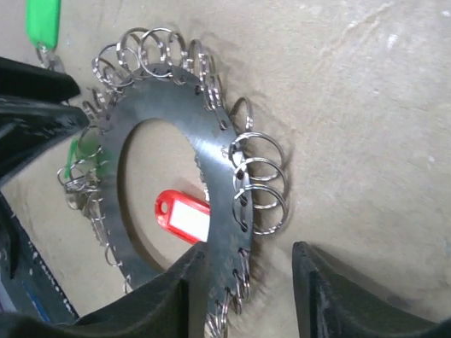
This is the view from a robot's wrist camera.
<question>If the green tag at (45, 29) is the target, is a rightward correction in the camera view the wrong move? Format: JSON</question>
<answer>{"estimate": "yes"}</answer>
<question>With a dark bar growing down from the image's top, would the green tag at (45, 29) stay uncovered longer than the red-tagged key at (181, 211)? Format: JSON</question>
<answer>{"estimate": "no"}</answer>
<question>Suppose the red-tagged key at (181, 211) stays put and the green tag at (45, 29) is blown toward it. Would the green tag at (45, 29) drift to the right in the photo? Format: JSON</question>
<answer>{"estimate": "yes"}</answer>
